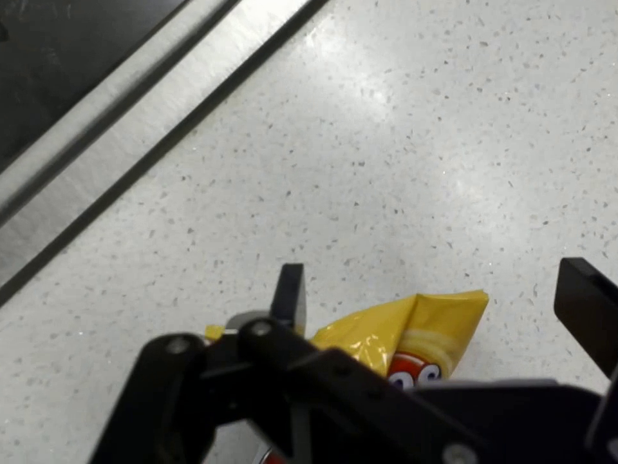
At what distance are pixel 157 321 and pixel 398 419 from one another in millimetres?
198

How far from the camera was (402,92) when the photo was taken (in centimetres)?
25.5

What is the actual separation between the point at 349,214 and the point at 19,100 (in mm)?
278

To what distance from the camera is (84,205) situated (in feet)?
0.792

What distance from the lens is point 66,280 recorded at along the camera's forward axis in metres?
0.250

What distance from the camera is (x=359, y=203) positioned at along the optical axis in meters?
0.254

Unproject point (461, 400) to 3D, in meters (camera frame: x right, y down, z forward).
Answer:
(0.030, 0.033, 0.090)

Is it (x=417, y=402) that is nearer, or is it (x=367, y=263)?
(x=417, y=402)

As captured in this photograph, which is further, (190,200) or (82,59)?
(82,59)

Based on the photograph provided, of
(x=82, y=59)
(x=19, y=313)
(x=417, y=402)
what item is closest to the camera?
(x=417, y=402)

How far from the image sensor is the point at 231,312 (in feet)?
0.823

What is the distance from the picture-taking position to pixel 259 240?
9.95 inches

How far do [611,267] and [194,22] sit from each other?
0.857 ft

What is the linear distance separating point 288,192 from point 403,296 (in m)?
0.084

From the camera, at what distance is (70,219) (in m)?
0.241

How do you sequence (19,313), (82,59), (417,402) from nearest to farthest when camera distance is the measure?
(417,402)
(19,313)
(82,59)

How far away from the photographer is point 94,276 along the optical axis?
251mm

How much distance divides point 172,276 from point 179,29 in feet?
0.414

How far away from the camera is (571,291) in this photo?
146 millimetres

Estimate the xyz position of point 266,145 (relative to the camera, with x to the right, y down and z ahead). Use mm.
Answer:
(-22, -46, 254)

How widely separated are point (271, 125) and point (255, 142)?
12 millimetres

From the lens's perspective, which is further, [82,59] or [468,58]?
[82,59]

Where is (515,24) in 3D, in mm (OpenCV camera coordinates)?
(115, -116, 256)
